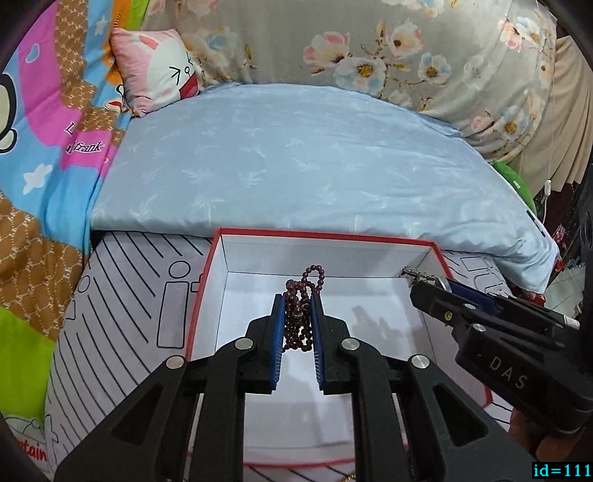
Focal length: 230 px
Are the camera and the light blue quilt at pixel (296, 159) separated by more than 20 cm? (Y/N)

Y

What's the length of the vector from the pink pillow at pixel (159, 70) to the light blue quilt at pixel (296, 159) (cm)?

59.6

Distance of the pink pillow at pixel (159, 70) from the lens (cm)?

46.6

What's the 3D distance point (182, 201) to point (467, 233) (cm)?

42.8

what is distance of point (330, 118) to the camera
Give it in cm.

57.4

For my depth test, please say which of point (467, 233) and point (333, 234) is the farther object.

point (467, 233)

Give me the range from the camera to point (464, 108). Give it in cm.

71.1

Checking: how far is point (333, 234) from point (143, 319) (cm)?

20.9

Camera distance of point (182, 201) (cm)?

25.6

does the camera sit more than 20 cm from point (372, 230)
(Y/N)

Y

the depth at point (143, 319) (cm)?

18.2

